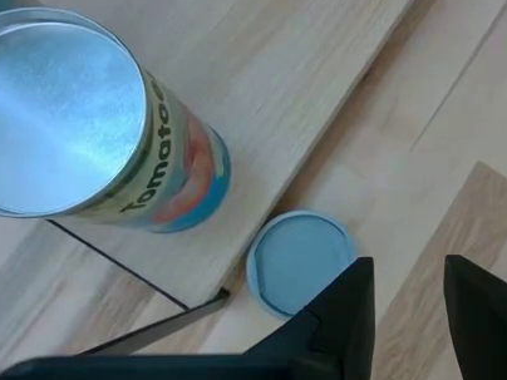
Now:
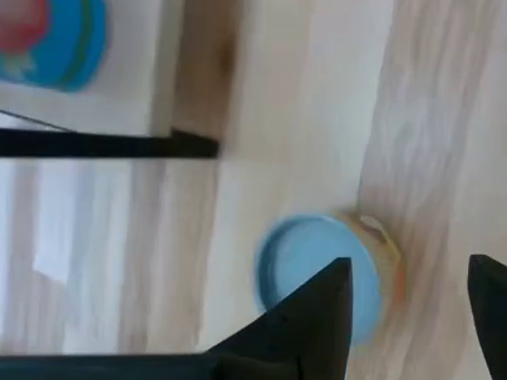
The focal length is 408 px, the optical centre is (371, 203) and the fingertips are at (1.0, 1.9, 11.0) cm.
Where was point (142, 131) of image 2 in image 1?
[207, 297]
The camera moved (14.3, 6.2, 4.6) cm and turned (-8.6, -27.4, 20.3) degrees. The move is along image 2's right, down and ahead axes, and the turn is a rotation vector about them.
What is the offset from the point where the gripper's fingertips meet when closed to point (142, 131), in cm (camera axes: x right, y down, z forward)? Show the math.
Same point in image 1: (207, 297)
Lens distortion: small
Without the rotation = (207, 297) rotated by (8.6, 27.4, -20.3) degrees = (437, 245)
Shift in x = 437 - 142 = 295 px
Pixels from centre = 437 - 371 = 66 px
Depth = (focal length * move right - pixels from centre * move ahead) / shift = (408 * 14.3 - 66 * 4.6) / 295 = (5834.4 - 303.6) / 295 = 5530.8 / 295 = 18.7 cm
Right of the camera = (x - centre x) * depth / focal length = (142 - 371) * 18.7 / 408 = -10.5 cm
Down from the camera = (y - centre y) * depth / focal length = (131 - 203) * 18.7 / 408 = -3.3 cm
Offset = (right, down, depth) - fingertips = (-10.5, -3.3, 18.7) - (1.0, 1.9, 11.0) = (-11.5, -5.2, 7.7) cm
Between the fingers? no
